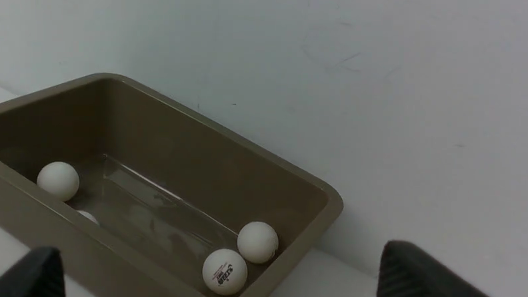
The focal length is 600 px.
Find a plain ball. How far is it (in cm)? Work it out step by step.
Location: (59, 180)
Opposite edges: (42, 168), (77, 190)
Size in the image = √((77 - 42)² + (190 - 168)²) = 41 px
Actual size ≈ 3.9 cm
Distance from the camera = focal length × actual size / size in the image = 600 × 3.9 / 41 = 57.1 cm
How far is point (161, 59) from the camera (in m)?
0.66
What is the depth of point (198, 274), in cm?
56.6
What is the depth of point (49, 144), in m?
0.62
